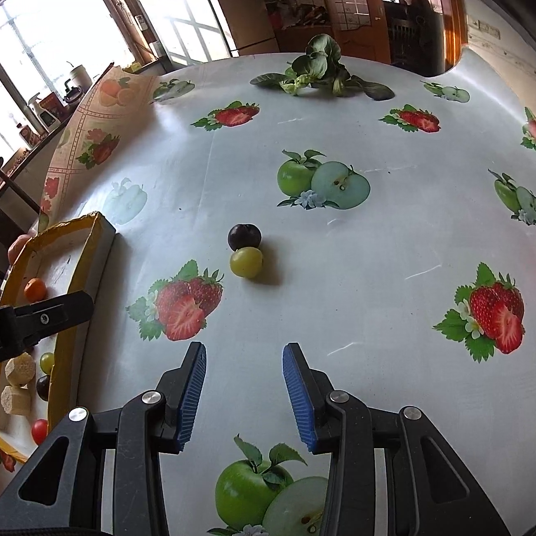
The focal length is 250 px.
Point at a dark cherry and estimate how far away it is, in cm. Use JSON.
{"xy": [243, 235], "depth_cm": 19.7}
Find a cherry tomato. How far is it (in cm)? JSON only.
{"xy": [34, 289], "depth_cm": 25.8}
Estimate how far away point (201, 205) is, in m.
0.255
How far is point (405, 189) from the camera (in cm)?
19.2
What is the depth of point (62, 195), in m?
0.365
